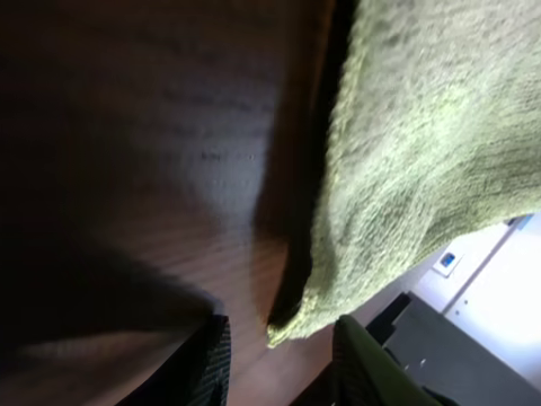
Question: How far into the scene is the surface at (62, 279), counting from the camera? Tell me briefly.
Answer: The distance between the lens and the surface at (62, 279) is 5.5cm.

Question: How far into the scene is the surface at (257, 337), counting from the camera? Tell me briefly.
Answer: The distance between the lens and the surface at (257, 337) is 13.2cm.

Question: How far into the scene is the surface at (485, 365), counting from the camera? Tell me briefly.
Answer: The distance between the lens and the surface at (485, 365) is 292.3cm.

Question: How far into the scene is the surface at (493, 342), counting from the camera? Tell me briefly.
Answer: The distance between the lens and the surface at (493, 342) is 300.1cm.

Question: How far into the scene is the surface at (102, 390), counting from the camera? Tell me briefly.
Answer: The distance between the lens and the surface at (102, 390) is 8.0cm.

